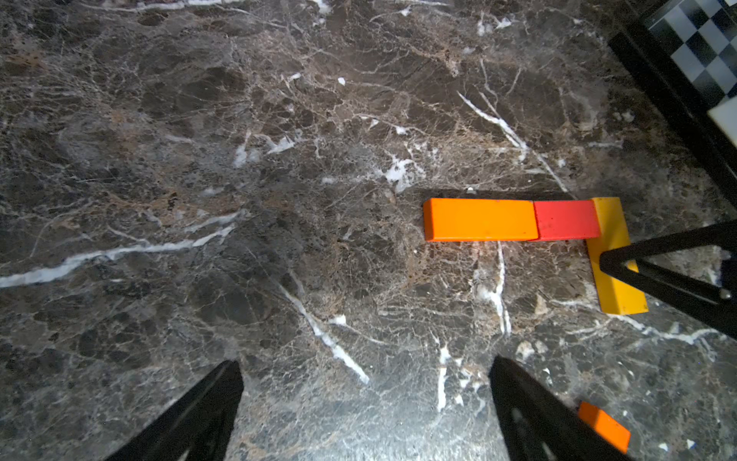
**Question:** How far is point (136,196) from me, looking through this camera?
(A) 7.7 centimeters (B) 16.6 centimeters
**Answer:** (B)

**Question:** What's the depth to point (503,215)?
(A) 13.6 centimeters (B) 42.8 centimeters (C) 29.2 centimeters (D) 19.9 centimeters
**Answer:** (D)

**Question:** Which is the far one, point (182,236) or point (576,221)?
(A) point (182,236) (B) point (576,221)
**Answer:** (B)

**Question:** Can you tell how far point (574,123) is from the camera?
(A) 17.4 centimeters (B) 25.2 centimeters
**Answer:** (B)

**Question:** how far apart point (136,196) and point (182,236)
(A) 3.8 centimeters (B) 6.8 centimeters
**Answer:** (A)

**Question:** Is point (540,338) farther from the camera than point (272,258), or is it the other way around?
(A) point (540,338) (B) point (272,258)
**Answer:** (A)

